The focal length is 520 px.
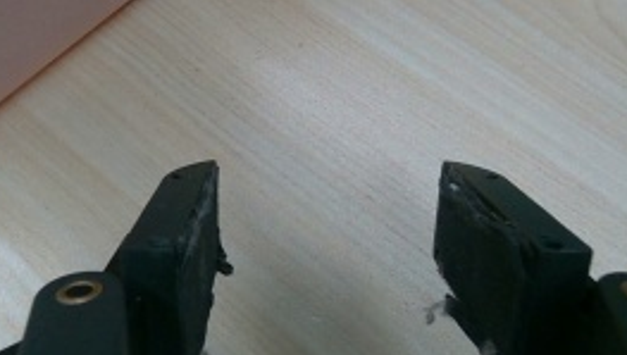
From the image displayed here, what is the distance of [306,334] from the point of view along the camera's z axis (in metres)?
0.12

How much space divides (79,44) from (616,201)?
157 millimetres

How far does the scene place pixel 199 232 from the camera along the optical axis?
78 millimetres

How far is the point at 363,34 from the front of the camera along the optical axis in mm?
158

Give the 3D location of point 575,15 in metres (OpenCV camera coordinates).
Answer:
(0.083, -0.051, 0.167)

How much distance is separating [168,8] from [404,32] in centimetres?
7.3

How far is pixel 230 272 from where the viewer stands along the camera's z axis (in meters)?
0.12

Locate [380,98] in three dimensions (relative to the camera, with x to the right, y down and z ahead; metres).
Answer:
(0.019, -0.023, 0.150)

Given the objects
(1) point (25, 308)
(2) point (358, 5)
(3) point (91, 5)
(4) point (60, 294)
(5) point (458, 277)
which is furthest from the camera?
(2) point (358, 5)

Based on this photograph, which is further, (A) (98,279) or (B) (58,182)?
(B) (58,182)

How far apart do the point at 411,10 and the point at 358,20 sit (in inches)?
0.68

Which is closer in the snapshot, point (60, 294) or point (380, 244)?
point (60, 294)

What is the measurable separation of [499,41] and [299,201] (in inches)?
3.19

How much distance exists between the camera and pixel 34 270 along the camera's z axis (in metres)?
0.12

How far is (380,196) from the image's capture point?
0.453ft

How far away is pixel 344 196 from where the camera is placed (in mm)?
137

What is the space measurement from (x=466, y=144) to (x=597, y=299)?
8.1cm

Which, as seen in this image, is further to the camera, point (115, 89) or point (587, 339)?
point (115, 89)

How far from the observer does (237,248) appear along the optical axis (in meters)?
0.13

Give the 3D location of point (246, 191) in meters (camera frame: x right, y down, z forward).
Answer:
(-0.018, 0.004, 0.136)

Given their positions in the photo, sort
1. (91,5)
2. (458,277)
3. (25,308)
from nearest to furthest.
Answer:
(458,277)
(25,308)
(91,5)

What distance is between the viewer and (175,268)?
0.227ft

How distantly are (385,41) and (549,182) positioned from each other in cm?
6.1
